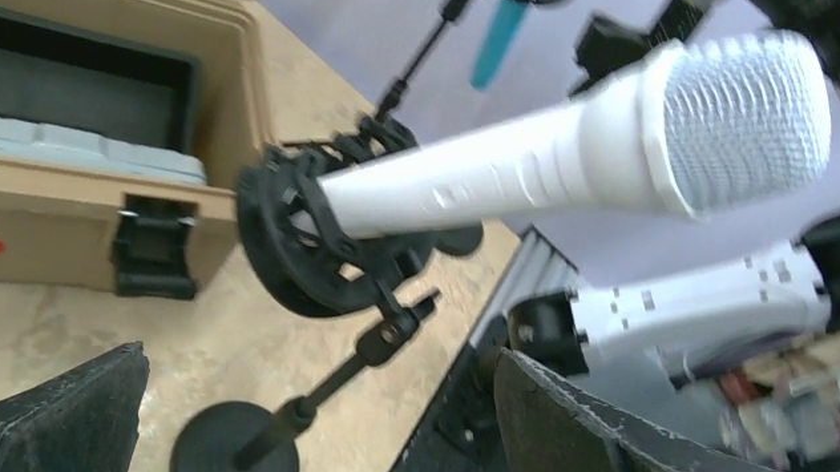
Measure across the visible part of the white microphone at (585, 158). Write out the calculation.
True span ≈ 16.1 cm
Edge pixels: (345, 231), (826, 87)
Span in the image = √((826 - 345)² + (231 - 87)²) = 502 px
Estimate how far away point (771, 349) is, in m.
0.75
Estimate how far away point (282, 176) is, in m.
0.24
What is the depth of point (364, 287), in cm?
26.0
